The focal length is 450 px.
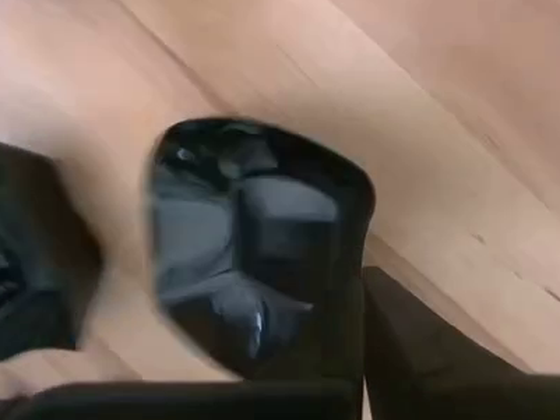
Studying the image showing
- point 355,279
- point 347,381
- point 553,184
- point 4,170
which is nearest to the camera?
point 347,381

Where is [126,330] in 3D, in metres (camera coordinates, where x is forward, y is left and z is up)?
(0.211, 0.069, -0.054)

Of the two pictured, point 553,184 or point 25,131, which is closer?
point 553,184

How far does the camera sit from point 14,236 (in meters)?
0.161

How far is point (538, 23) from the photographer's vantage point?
0.106 m

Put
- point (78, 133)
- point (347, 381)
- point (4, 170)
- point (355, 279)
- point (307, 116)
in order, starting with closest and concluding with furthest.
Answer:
point (347, 381), point (355, 279), point (307, 116), point (4, 170), point (78, 133)

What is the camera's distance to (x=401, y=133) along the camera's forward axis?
5.10 inches

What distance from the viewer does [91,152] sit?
0.598 ft

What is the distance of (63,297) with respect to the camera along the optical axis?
165 mm

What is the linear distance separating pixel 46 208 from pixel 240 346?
92mm

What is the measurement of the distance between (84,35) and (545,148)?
15.5 centimetres

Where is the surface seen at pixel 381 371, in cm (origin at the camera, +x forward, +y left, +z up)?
(8.1, -1.9, -2.9)

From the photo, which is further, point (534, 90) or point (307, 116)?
point (307, 116)

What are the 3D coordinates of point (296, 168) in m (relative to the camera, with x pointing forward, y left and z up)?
(0.125, -0.005, 0.012)

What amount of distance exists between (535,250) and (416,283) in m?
0.037

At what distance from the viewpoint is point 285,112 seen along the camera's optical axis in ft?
0.468

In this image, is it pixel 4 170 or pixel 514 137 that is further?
pixel 4 170

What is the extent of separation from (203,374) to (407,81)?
0.148 meters

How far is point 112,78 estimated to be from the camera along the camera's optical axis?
16.6 centimetres

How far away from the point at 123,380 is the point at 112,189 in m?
0.105

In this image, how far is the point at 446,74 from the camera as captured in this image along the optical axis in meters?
0.119

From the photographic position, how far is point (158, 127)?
6.50 inches
